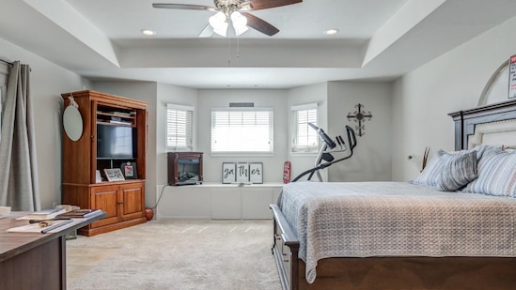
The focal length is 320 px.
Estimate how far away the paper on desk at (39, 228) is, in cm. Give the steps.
Endpoints: (6, 230), (80, 222)
Real size ≈ 34.9 cm
Size in pixels = √((80 − 6)² + (230 − 222)²) = 74 px
Distance from the camera = focal length × real size / size in pixels = 320 × 34.9 / 74 = 150.9 cm
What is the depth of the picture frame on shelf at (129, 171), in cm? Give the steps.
Endpoints: (128, 161), (128, 179)
Real size ≈ 29.4 cm
Size in pixels = 179 − 161 = 18 px
Distance from the camera = focal length × real size / size in pixels = 320 × 29.4 / 18 = 522.7 cm
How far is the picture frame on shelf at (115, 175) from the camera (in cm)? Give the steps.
Endpoints: (103, 169), (125, 180)
Real size ≈ 36.2 cm
Size in pixels = √((125 − 103)² + (180 − 169)²) = 25 px
Distance from the camera = focal length × real size / size in pixels = 320 × 36.2 / 25 = 463.4 cm
